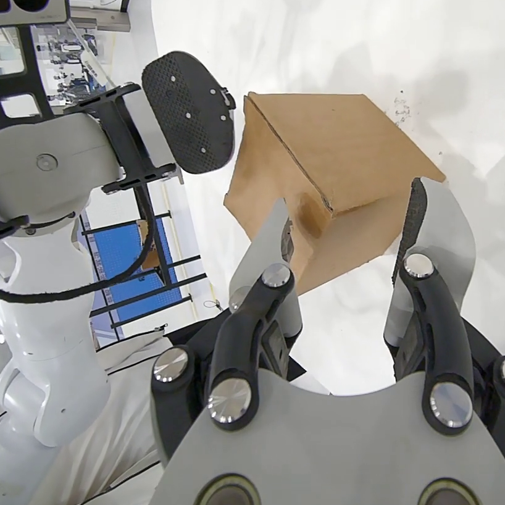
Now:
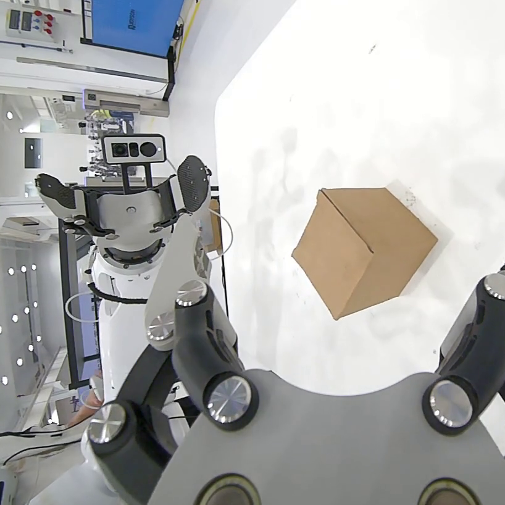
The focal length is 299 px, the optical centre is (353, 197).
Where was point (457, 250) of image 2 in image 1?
[482, 194]
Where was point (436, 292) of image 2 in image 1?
hidden
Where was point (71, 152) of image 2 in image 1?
hidden
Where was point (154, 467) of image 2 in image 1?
on the gripper
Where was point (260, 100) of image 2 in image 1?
out of view
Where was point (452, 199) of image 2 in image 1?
[473, 109]
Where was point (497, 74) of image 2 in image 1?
out of view
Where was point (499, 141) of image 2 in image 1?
out of view
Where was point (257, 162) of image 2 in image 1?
hidden
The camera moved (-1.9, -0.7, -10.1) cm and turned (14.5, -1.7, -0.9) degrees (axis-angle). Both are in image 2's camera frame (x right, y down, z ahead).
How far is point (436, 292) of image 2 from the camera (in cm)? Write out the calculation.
In image 1: hidden, so can't triangulate
Depth by eye ≈ 26.2 cm
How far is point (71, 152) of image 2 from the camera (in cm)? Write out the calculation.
In image 1: hidden, so can't triangulate
Depth by eye ≈ 417.8 cm
